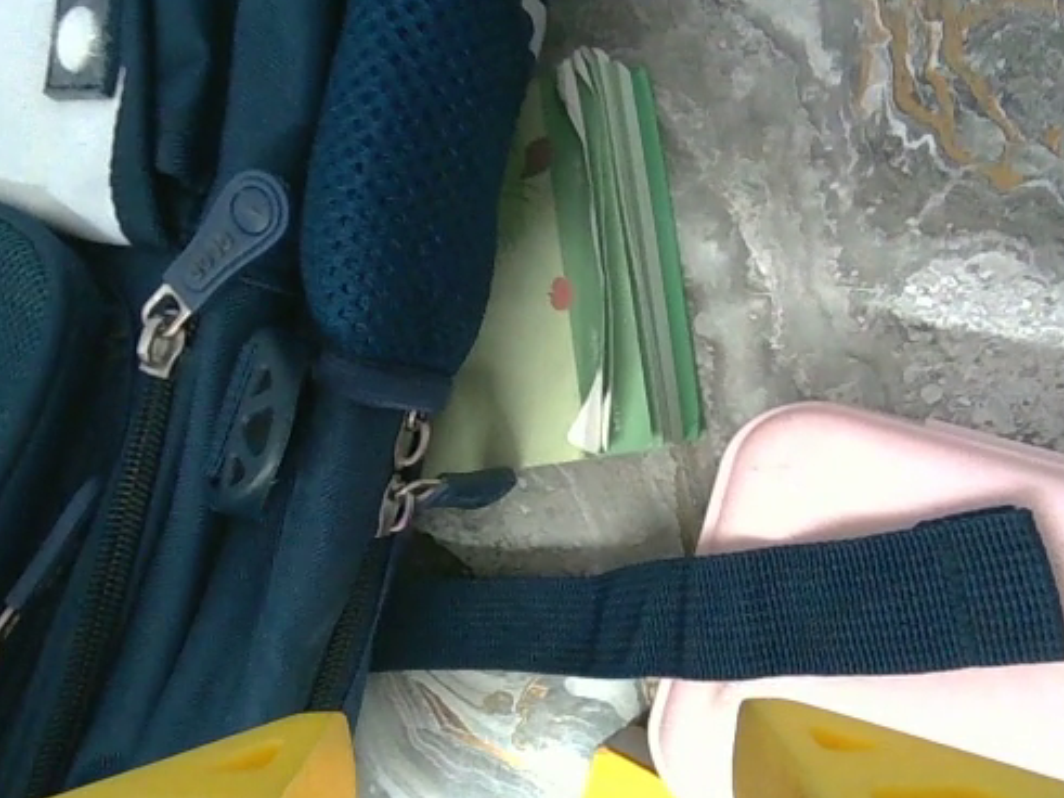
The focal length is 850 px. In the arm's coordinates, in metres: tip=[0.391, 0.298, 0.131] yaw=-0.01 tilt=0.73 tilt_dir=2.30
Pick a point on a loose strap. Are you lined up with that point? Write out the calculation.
Loose strap: pixel (746, 593)
Spot straight below the gripper: (749, 631)
Error right in the picture ≈ -0.001 m
Error up in the picture ≈ 0.007 m
Picture right, in the arm's axes = (cos(yaw), sin(yaw)) = (cos(-0.01), sin(-0.01)) = (1.000, -0.010)
Picture up, in the arm's axes = (-sin(yaw), cos(yaw)) = (0.010, 1.000)
Move = error right × picture right + error up × picture up = -0.001 × (1.000, -0.010) + 0.007 × (0.010, 1.000) = (-0.001, 0.007) m
New position = tip + move = (0.391, 0.298) + (-0.001, 0.007) = (0.390, 0.305) m
Length of the move = √((-0.001)² + 0.007²) = 0.007 m
Lined up (within 0.02 m)? 0.007 < 0.02, so yes
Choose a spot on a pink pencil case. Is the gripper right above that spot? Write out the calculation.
Pink pencil case: pixel (919, 488)
Spot straight below the gripper: (749, 631)
Error right in the picture ≈ 0.030 m
Error up in the picture ≈ 0.026 m
Picture right, in the arm's axes = (cos(yaw), sin(yaw)) = (cos(-0.01), sin(-0.01)) = (1.000, -0.010)
Picture up, in the arm's axes = (-sin(yaw), cos(yaw)) = (0.010, 1.000)
Move = error right × picture right + error up × picture up = 0.030 × (1.000, -0.010) + 0.026 × (0.010, 1.000) = (0.030, 0.026) m
New position = tip + move = (0.391, 0.298) + (0.030, 0.026) = (0.421, 0.324) m
Length of the move = √(0.030² + 0.026²) = 0.040 m
Lined up (within 0.02 m)? 0.040 ≥ 0.02, so no
